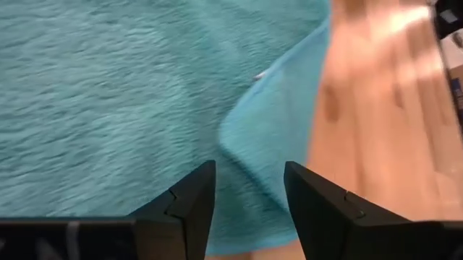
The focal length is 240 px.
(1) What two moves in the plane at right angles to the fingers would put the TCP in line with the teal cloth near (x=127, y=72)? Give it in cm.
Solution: Left by 6.0 centimetres; up by 4.4 centimetres.
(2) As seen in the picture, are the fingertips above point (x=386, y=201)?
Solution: Yes.
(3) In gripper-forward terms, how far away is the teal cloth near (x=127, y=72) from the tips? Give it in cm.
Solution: Approx. 1.7 centimetres.
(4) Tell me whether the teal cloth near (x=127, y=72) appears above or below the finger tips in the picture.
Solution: Above.
